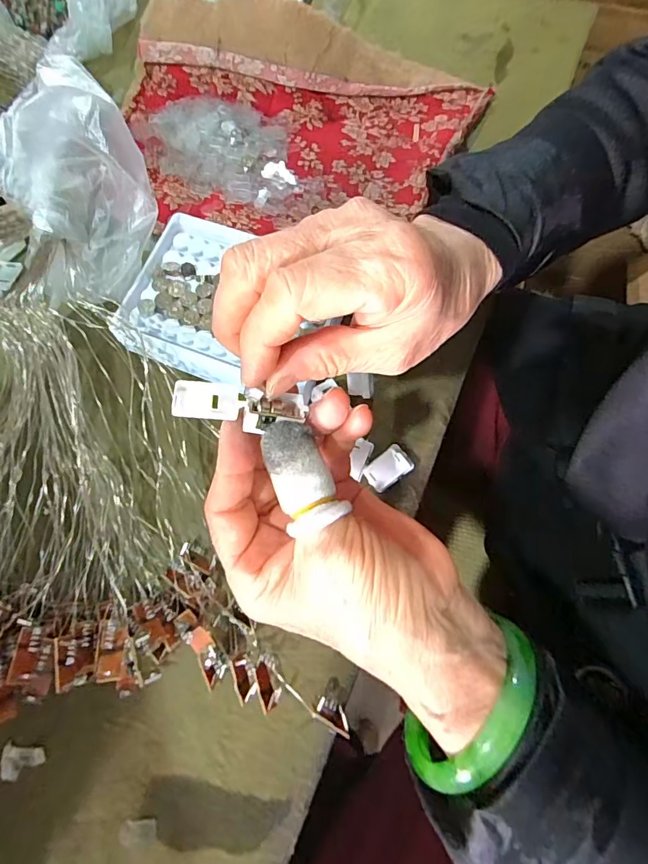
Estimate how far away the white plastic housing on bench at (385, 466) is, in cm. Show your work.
Edge pixels: (368, 486), (407, 454)
Actual span ≈ 2.9 cm
Span in pixels = √((407 − 368)² + (486 − 454)²) = 50 px
Focal length ≈ 460 px
Distance = focal length × actual span ÷ span in pixels = 460 × 2.9 ÷ 50 = 26.7 cm
